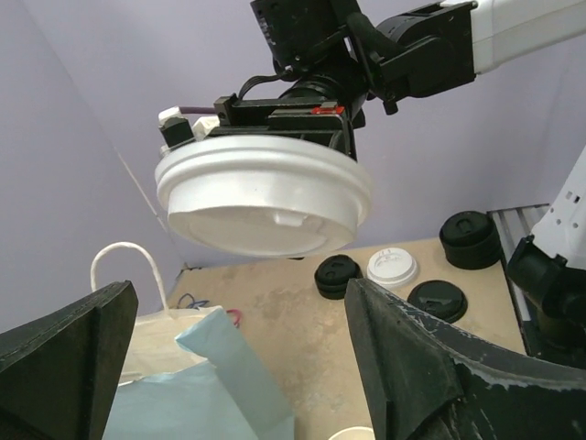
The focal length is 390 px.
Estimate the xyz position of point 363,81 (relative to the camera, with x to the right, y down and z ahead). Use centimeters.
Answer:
(5.6, -11.2, 32.4)

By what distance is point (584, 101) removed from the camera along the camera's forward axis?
24.96 inches

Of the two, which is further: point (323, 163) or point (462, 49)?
point (462, 49)

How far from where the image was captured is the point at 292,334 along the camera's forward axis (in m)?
0.700

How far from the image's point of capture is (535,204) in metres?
0.754

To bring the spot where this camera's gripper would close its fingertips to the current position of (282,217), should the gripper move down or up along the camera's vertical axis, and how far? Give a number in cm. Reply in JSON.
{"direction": "up", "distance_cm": 2.7}

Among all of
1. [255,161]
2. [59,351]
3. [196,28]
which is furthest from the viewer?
[196,28]

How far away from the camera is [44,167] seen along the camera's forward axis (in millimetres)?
707

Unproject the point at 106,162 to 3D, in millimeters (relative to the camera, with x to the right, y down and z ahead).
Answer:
(-420, -129, 853)

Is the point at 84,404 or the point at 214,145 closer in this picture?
the point at 84,404

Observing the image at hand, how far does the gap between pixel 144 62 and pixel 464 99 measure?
1.919 ft

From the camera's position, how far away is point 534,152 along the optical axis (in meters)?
0.697

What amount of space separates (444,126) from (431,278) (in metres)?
0.263

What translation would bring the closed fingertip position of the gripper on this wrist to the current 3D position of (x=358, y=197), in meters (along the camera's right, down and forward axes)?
(0.044, -0.035, 0.005)

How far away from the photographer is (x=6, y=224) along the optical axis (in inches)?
24.62

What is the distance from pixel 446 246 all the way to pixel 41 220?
0.724 meters

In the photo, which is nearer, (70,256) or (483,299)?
(483,299)

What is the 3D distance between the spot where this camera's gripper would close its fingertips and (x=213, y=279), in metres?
0.813

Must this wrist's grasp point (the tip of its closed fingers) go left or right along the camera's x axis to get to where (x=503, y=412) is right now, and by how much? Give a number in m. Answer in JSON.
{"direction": "right", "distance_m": 0.050}

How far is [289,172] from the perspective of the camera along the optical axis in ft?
0.432

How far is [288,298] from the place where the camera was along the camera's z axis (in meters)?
0.783

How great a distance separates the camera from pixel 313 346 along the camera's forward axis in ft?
2.167

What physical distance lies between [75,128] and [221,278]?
0.454 metres

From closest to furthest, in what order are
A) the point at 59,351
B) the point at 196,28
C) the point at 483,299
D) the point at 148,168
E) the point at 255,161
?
1. the point at 59,351
2. the point at 255,161
3. the point at 483,299
4. the point at 196,28
5. the point at 148,168

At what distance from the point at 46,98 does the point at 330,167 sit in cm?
80.7

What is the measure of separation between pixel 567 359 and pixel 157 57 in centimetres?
79.7

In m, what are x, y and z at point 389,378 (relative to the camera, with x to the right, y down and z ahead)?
(0.026, 0.042, 0.107)
